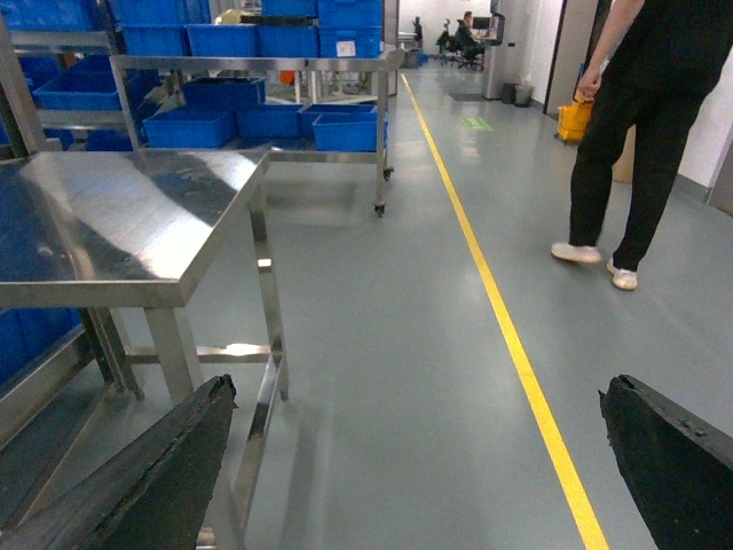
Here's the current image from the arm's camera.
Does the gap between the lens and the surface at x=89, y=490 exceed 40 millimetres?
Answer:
yes
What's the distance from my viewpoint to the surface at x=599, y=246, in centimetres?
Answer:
251.6
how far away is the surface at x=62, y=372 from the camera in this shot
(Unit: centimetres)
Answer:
125.5
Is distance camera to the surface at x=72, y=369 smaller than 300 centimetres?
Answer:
yes
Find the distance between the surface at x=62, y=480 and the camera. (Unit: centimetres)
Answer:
120.4
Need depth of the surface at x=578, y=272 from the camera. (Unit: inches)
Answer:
89.4
